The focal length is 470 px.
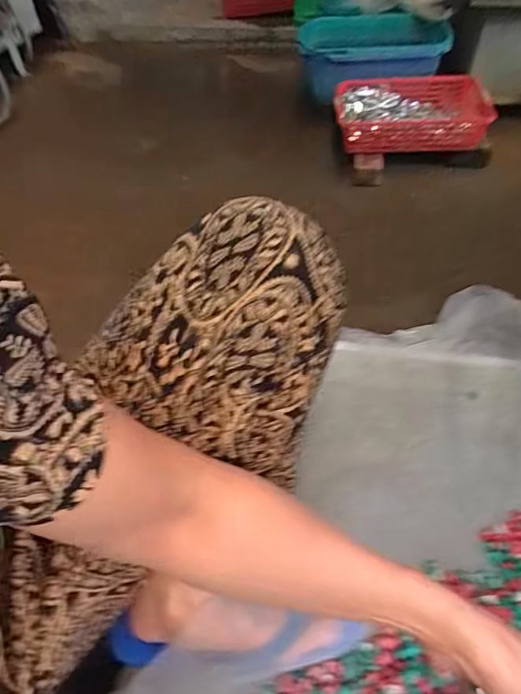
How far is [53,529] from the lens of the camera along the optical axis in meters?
0.210

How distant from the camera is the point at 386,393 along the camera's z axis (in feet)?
2.233

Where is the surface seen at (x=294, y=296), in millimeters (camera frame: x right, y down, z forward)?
(20, -30, 272)

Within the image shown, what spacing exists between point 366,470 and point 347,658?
21.1 cm

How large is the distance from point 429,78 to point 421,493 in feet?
4.415

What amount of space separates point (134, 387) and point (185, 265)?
0.266 feet

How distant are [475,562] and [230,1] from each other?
2633 mm

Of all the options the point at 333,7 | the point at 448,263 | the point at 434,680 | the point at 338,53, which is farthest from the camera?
the point at 333,7

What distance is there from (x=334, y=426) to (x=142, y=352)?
0.407m

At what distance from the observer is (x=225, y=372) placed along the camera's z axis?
274 mm

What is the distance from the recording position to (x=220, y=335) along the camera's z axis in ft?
0.898

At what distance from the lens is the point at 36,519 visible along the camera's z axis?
0.633 feet

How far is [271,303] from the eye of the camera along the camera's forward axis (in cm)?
26.8

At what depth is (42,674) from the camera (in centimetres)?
33.5

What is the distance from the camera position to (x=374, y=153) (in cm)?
134.0

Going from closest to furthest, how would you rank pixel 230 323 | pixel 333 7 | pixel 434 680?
pixel 230 323 → pixel 434 680 → pixel 333 7

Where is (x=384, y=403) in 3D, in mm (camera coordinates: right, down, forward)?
(178, 81, 669)

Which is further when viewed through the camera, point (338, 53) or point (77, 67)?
point (77, 67)

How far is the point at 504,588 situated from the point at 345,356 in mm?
355

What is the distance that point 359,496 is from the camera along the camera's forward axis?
0.583 meters

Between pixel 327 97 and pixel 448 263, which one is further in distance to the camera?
pixel 327 97

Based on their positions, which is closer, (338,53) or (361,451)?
(361,451)

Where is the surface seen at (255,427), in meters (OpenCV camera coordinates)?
(-0.003, 0.053, 0.306)
